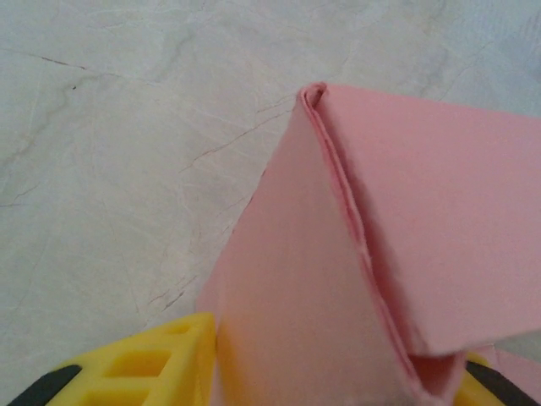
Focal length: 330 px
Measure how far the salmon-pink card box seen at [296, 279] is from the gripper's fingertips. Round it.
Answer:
4 cm.
